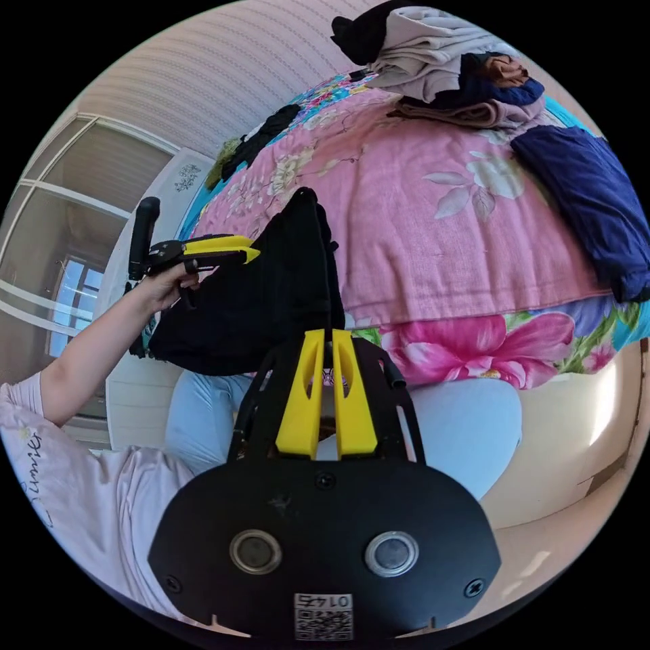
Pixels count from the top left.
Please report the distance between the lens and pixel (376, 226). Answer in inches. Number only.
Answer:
7.7
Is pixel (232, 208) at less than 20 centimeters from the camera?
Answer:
No
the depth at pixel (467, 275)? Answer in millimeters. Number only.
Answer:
142
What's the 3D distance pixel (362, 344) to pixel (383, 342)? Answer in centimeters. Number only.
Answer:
10.4
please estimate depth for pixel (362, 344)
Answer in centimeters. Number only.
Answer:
10.5
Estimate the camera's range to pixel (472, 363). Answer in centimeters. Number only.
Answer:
15.5
